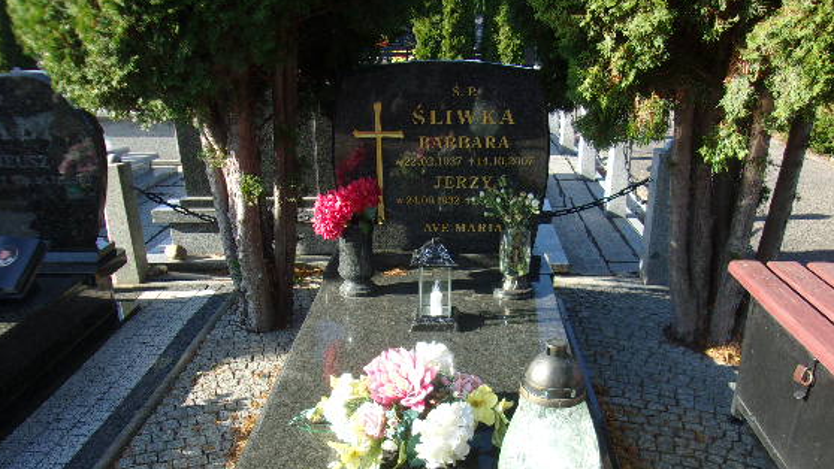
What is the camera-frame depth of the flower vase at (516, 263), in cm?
265.5
